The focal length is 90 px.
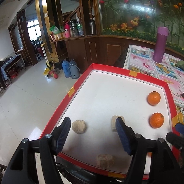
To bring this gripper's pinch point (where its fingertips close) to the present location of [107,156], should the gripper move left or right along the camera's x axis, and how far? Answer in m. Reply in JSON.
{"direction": "right", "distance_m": 0.023}

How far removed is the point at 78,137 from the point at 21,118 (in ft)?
5.11

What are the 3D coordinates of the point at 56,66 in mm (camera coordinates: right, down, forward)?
(-866, -616, 1928)

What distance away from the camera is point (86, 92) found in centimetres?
22.0

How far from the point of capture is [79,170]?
0.335ft

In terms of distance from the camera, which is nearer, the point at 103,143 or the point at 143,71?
the point at 103,143

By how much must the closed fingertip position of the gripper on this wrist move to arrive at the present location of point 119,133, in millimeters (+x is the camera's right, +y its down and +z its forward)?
(31, 10, -34)

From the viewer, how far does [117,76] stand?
0.873 feet

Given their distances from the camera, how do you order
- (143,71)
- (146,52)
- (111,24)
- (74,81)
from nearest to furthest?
(143,71) < (146,52) < (111,24) < (74,81)

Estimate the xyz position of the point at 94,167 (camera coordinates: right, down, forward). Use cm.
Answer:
(0.3, 11.6, 9.7)

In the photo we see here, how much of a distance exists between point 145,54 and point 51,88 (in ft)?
5.12

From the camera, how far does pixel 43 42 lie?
5.341 ft

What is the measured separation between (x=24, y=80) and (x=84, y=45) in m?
2.01

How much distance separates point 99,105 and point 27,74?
9.926ft

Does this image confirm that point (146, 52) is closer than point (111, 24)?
Yes

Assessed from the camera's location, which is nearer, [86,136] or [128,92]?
[86,136]

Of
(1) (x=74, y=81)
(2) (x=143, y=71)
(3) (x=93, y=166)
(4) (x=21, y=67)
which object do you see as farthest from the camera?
(4) (x=21, y=67)

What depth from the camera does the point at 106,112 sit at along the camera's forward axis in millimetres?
177

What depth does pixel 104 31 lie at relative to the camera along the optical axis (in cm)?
117.6

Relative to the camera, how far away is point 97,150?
12.3 cm

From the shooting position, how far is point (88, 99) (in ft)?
0.67

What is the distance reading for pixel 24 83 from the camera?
187.1 cm

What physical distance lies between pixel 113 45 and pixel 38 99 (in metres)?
1.58

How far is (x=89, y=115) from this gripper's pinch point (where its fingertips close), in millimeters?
46

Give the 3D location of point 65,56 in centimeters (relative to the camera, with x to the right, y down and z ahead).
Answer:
(-64.2, -86.6, 193.8)

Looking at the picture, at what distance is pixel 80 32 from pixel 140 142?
1.68m

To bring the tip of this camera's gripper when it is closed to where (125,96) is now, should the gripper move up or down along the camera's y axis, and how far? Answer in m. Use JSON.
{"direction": "up", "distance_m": 0.031}
